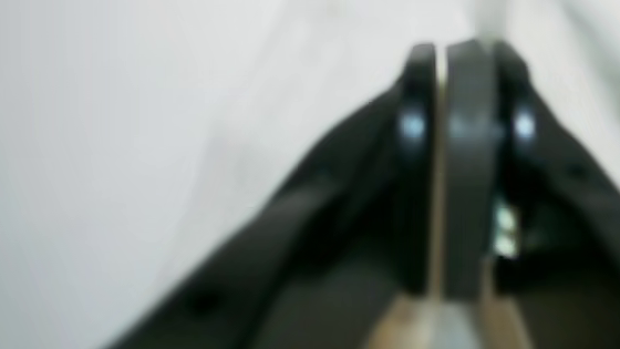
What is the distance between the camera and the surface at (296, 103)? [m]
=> 0.142 m
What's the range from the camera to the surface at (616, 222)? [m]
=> 0.071 m
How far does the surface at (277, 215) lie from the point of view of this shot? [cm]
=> 8.0 cm
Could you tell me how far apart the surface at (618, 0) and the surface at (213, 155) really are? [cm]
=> 9.9 cm
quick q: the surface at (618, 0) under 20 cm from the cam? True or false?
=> True
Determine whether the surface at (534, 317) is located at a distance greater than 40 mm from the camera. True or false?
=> True
